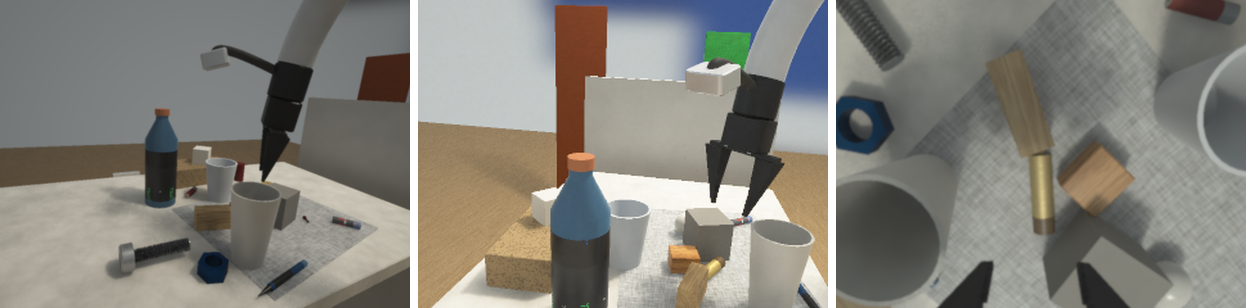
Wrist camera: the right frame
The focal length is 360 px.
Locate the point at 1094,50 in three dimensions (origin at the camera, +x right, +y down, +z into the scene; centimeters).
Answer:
(3.9, -7.7, 27.7)

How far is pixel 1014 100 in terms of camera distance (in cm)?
24.0

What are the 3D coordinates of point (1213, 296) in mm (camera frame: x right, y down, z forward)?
(158, 132, 324)

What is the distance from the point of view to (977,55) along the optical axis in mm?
272

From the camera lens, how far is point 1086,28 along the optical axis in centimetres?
27.4

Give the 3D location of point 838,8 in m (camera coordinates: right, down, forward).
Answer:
(-0.132, -0.094, 0.236)

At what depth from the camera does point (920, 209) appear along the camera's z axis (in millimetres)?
284

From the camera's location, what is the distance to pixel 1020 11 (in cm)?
26.9

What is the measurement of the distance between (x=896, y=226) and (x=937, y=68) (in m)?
0.121

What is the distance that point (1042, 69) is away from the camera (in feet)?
0.907

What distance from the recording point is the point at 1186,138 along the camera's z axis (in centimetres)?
22.8

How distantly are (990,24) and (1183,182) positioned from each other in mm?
199

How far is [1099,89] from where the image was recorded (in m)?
0.283

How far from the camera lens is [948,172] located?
0.263m
